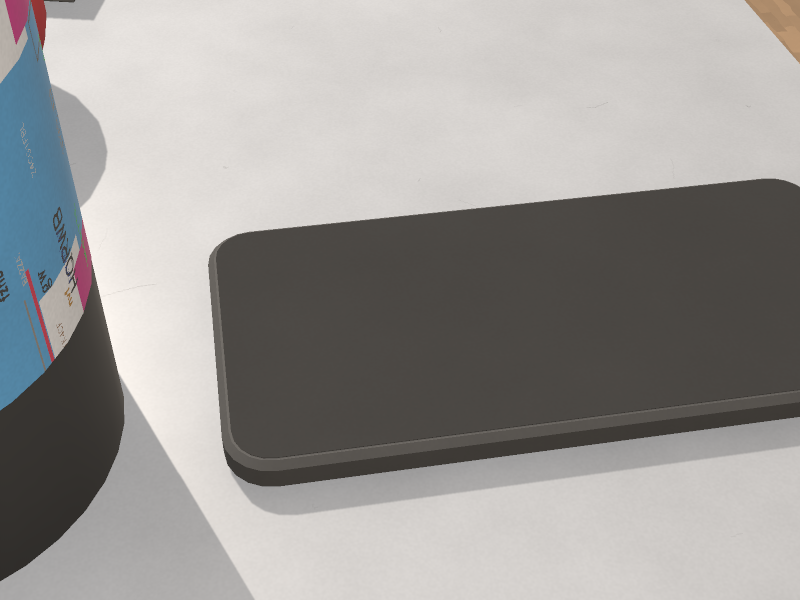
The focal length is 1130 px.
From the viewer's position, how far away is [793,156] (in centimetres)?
31.1

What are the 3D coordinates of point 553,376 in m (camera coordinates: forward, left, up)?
(0.239, -0.032, -0.016)

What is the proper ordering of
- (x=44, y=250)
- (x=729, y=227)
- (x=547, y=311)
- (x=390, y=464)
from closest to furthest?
(x=44, y=250)
(x=390, y=464)
(x=547, y=311)
(x=729, y=227)

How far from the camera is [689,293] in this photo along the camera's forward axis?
10.17 inches

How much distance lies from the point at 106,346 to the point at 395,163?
11.0 centimetres

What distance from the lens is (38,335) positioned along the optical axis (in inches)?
7.52

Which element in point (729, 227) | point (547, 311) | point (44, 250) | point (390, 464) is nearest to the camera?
point (44, 250)

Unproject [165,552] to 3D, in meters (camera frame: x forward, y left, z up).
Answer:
(0.216, 0.045, -0.048)

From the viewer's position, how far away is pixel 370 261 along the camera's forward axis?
0.265 metres

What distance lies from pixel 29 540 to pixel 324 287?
8.5 cm

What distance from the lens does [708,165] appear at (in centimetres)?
30.8

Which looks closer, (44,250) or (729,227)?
(44,250)

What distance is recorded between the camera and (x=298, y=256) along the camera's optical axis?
0.874 ft

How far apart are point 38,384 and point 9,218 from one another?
0.034 metres

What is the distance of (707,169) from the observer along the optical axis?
306 millimetres

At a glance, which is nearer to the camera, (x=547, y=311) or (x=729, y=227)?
(x=547, y=311)

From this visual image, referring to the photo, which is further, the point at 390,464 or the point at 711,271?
the point at 711,271

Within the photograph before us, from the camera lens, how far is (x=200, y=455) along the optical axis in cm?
23.3

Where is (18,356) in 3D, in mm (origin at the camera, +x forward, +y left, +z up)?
(188, 63, -9)

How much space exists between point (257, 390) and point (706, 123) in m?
0.161

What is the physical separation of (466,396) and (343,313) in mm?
36

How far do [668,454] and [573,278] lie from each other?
0.159 feet

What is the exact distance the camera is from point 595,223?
0.906 feet
